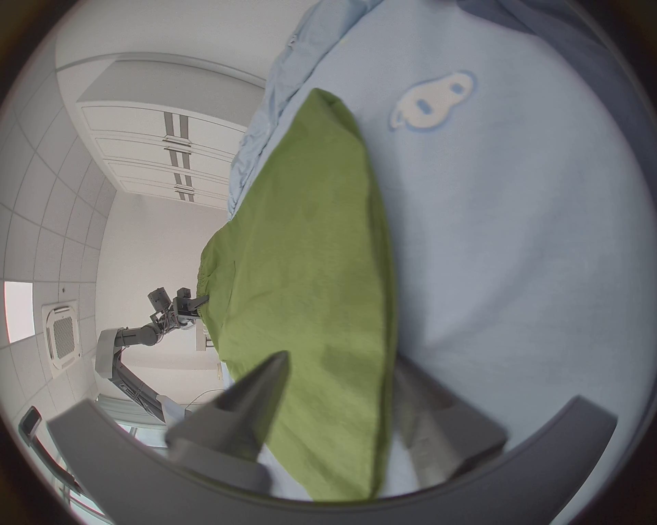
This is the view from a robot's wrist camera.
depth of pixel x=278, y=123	364 mm.
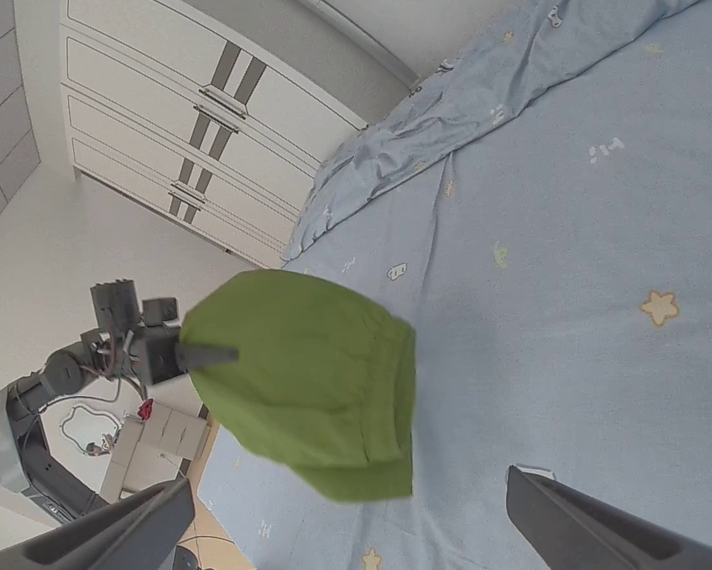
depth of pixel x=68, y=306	2609 mm.
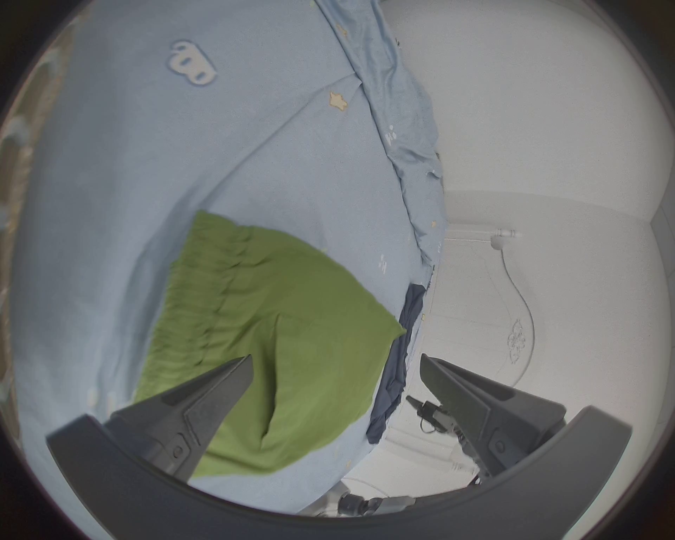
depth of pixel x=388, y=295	440 mm.
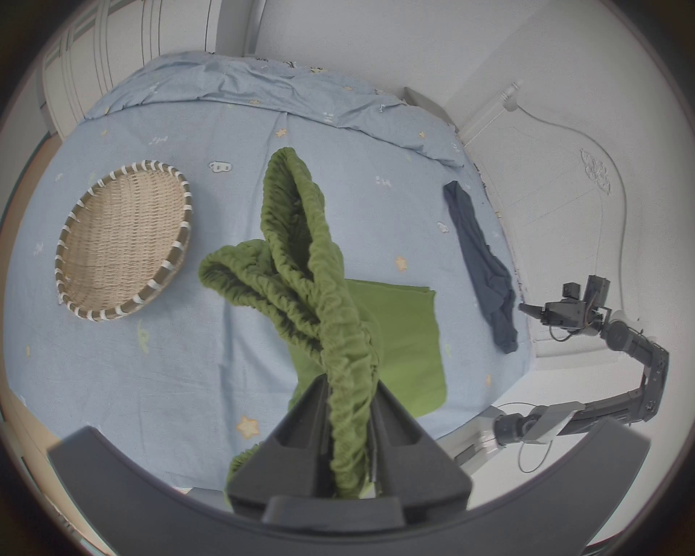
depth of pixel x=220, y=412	207 mm.
